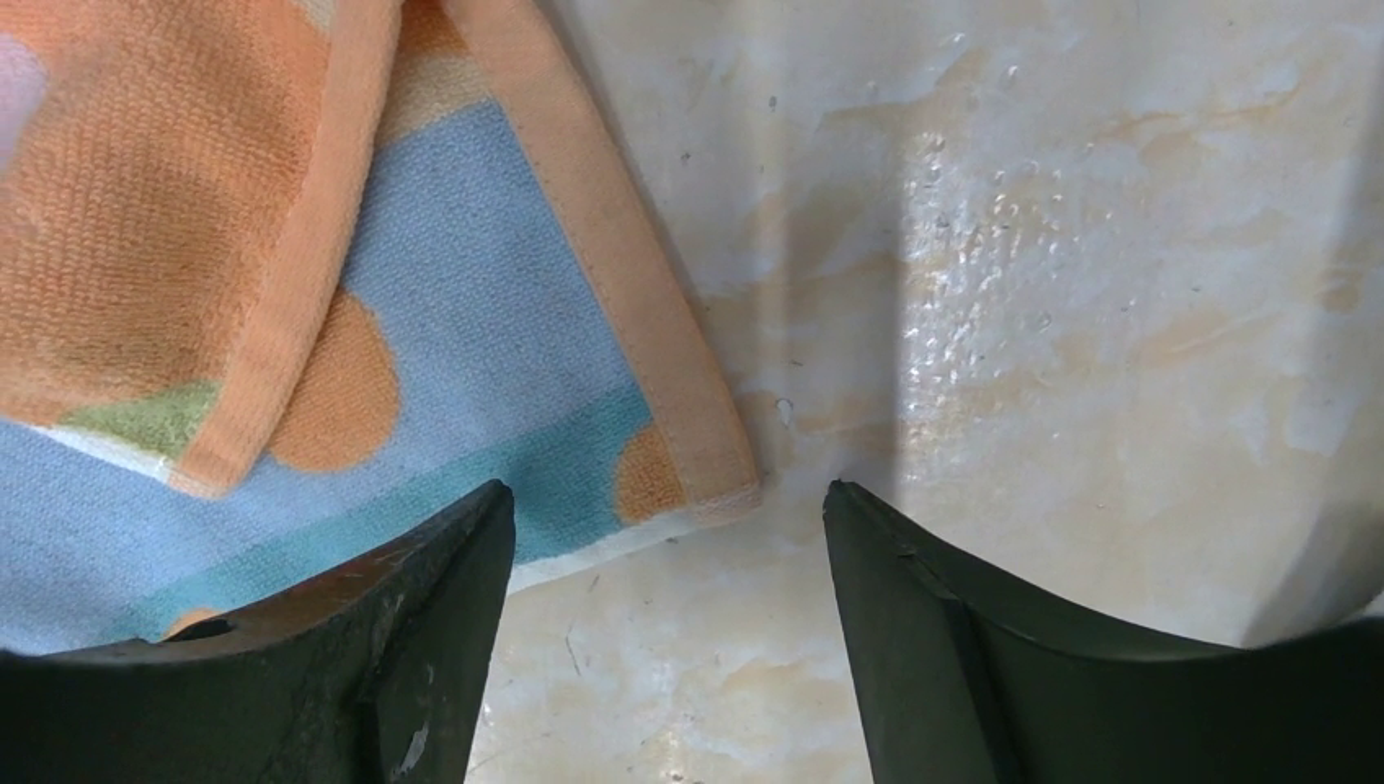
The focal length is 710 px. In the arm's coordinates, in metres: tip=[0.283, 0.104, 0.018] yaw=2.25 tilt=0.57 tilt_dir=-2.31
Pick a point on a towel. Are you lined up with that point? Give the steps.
Towel: pixel (348, 314)
Going straight down, the gripper lands at: (674, 490)
Offset right in the picture ≈ -0.067 m
Offset up in the picture ≈ 0.036 m
Picture right, in the arm's axes = (cos(yaw), sin(yaw)) = (cos(2.25), sin(2.25)) = (-0.628, 0.778)
Picture up, in the arm's axes = (-sin(yaw), cos(yaw)) = (-0.778, -0.628)
Move = offset right · picture right + offset up · picture up = -0.067 · (-0.628, 0.778) + 0.036 · (-0.778, -0.628) = (0.014, -0.075) m
Target = tip + move = (0.283, 0.104) + (0.014, -0.075) = (0.297, 0.029) m
Distance to move = √(0.014² + (-0.075)²) = 0.076 m
Lined up (within 0.02 m)? 0.076 ≥ 0.02, so no
